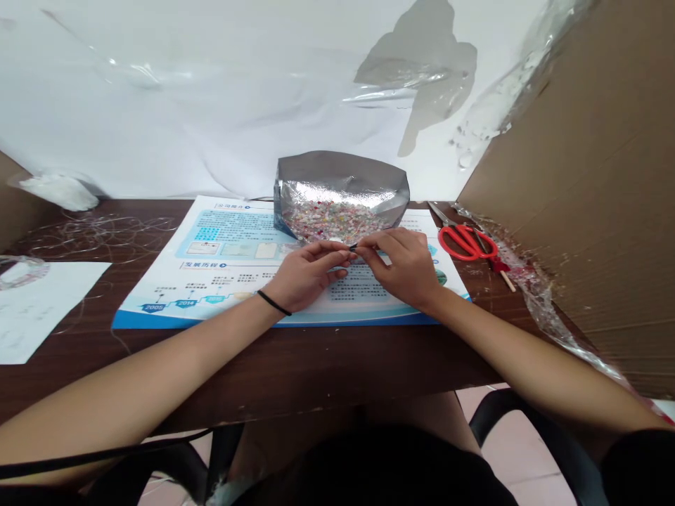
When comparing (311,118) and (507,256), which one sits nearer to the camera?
(311,118)

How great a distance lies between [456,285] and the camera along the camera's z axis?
0.311 m

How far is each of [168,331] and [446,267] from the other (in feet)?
1.208

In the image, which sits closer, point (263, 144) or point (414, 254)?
point (414, 254)

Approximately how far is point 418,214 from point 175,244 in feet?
1.316

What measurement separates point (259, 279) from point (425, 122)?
370 mm

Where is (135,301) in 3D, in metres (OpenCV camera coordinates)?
(-0.232, 0.075, 0.279)

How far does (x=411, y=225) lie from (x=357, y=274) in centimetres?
16.9

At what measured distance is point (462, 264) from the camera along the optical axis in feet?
1.123

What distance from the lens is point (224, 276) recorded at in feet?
1.021

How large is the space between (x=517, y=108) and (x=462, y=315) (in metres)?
0.360

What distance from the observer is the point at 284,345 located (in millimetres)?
253

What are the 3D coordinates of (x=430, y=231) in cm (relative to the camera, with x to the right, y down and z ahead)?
(16.7, -5.0, 38.9)

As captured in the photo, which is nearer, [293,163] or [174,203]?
[293,163]

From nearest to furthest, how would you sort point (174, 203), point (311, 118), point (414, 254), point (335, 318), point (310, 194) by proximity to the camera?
point (414, 254) → point (335, 318) → point (311, 118) → point (310, 194) → point (174, 203)

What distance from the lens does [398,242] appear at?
0.222 m

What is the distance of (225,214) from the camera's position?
1.276 feet

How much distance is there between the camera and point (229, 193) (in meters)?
0.379

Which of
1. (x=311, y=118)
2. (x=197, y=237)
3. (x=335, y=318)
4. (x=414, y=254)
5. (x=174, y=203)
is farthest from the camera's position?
(x=174, y=203)

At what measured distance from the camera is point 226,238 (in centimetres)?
35.7

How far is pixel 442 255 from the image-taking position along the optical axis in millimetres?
349

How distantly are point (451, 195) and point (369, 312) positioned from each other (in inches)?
14.36

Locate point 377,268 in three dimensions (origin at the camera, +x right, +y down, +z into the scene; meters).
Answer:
(0.045, 0.023, 0.244)
